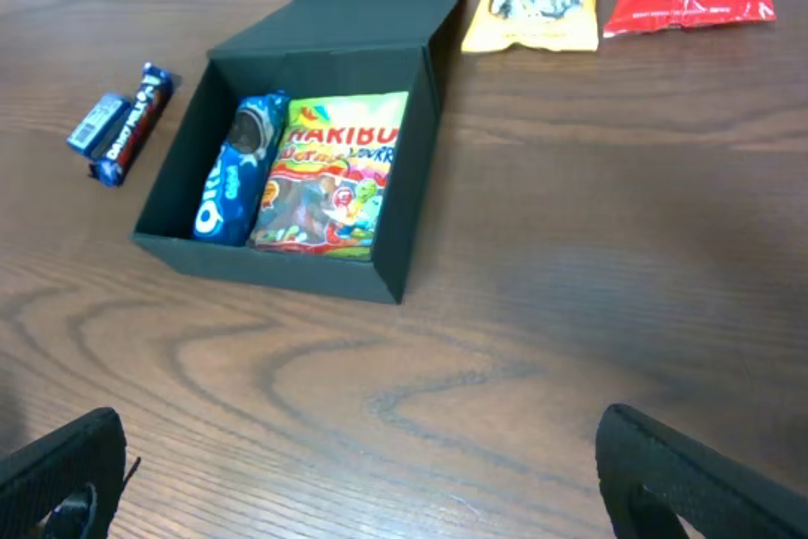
Prompt: Putting the small blue packet at (249, 148) and the yellow packet at (552, 24) in a lunchbox without changing their sideways order in the image, on which side does the small blue packet at (249, 148) end up: left or right?
Response: Left.

Prompt: Suppose a fan blew on the small blue packet at (249, 148) from the side that faces the centre of the picture. Which way would it get pushed, right or left?
Response: Left.

Prompt: Would the yellow packet at (552, 24) be left of centre in a horizontally flipped copy of this image?
Response: Yes.

